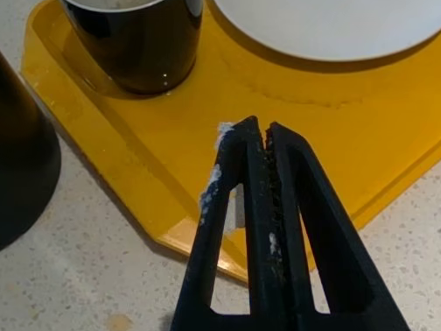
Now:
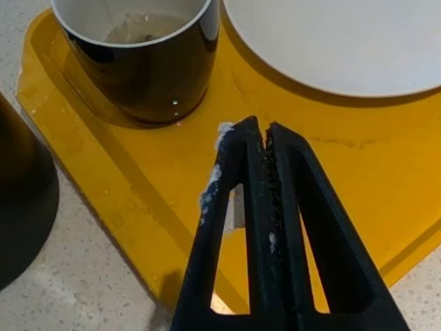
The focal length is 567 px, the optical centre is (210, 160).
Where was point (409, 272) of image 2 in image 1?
[382, 212]
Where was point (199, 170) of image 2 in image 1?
[188, 133]
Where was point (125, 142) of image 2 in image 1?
[121, 111]
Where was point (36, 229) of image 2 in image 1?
[40, 187]
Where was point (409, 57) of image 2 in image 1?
[377, 27]
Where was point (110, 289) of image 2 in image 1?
[110, 238]
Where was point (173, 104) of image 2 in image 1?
[163, 76]
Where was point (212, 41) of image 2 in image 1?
[197, 17]
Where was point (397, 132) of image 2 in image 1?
[369, 93]
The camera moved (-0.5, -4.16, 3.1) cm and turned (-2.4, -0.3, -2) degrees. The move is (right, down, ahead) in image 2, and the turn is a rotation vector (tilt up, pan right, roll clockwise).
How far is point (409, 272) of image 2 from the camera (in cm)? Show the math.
In image 1: (382, 212)
Lens distortion: small
With the camera's turn undone = (382, 212) rotated by (2.4, 0.3, 2) degrees = (383, 194)
Shift in y = 194 - 272 = -78 px
Pixels from centre = 194 - 160 = 34 px
Depth = (focal length · move down - pixels from centre · move ahead) / shift = (567 · (-4.16) - 34 · 3.1) / (-78) = (-2358.72 - 105.4) / (-78) = -2464.12 / (-78) = 31.6 cm
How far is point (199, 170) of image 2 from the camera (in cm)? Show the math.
In image 1: (188, 133)
Lens distortion: small
With the camera's turn undone = (188, 133) rotated by (2.4, 0.3, 2) degrees = (192, 108)
Shift in y = 108 - 170 = -62 px
Pixels from centre = 108 - 160 = -52 px
Depth = (focal length · move down - pixels from centre · move ahead) / shift = (567 · (-4.16) - (-52) · 3.1) / (-62) = (-2358.72 - (-161.2)) / (-62) = -2197.52 / (-62) = 35.4 cm
